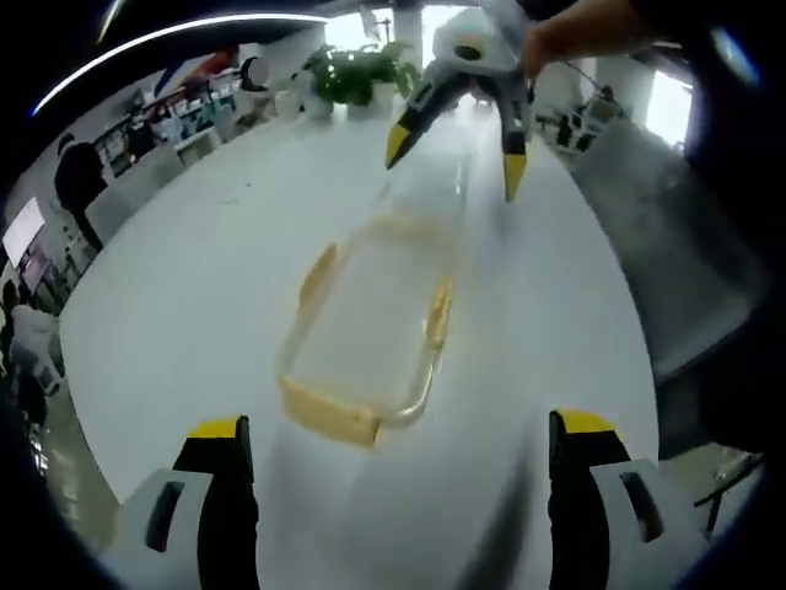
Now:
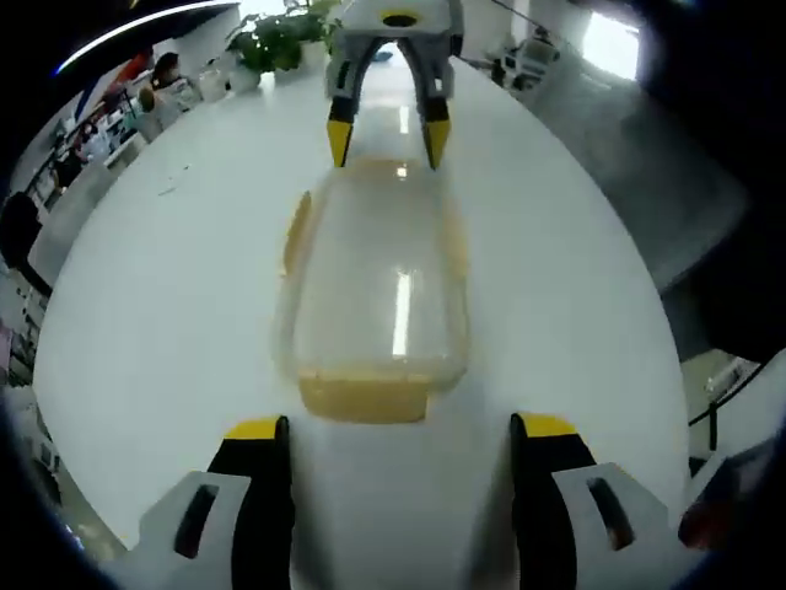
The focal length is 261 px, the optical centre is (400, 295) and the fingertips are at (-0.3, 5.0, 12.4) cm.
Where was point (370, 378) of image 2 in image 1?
[330, 402]
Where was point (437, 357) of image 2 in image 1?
[392, 398]
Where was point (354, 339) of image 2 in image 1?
[338, 370]
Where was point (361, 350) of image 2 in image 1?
[340, 380]
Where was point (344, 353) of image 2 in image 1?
[326, 379]
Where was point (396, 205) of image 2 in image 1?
[413, 266]
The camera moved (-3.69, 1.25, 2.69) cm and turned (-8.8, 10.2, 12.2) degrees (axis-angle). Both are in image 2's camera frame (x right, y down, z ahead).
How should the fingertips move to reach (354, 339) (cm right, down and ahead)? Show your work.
Same point in image 1: (338, 370)
Lens distortion: small
With the camera's turn undone = (338, 370) rotated by (8.8, -10.2, -12.2) degrees = (304, 348)
Parallax in x = 304 − 354 = -50 px
Pixels from centre = 304 − 400 = -96 px
Depth = (focal length × move right − pixels from centre × move ahead) / parallax = (261 × (-3.69) − (-96) × 2.69) / (-50) = (-963.09 − (-258.24)) / (-50) = -704.85 / (-50) = 14.1 cm
Right of the camera = (x − centre x) × depth / focal length = (354 − 400) × 14.1 / 261 = -2.5 cm
Down from the camera = (y − centre y) × depth / focal length = (339 − 295) × 14.1 / 261 = 2.4 cm
Offset = (right, down, depth) − fingertips = (-2.5, 2.4, 14.1) − (-0.3, 5.0, 12.4) = (-2.2, -2.6, 1.7) cm
Between the fingers? no
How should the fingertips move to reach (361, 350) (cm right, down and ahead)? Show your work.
Same point in image 1: (340, 380)
Lens distortion: small
With the camera's turn undone = (340, 380) rotated by (8.8, -10.2, -12.2) degrees = (308, 356)
Parallax in x = 308 − 361 = -53 px
Pixels from centre = 308 − 400 = -92 px
Depth = (focal length × move right − pixels from centre × move ahead) / parallax = (261 × (-3.69) − (-92) × 2.69) / (-53) = (-963.09 − (-247.48)) / (-53) = -715.61 / (-53) = 13.5 cm
Right of the camera = (x − centre x) × depth / focal length = (361 − 400) × 13.5 / 261 = -2.0 cm
Down from the camera = (y − centre y) × depth / focal length = (350 − 295) × 13.5 / 261 = 2.8 cm
Offset = (right, down, depth) − fingertips = (-2.0, 2.8, 13.5) − (-0.3, 5.0, 12.4) = (-1.7, -2.2, 1.1) cm
Between the fingers? no
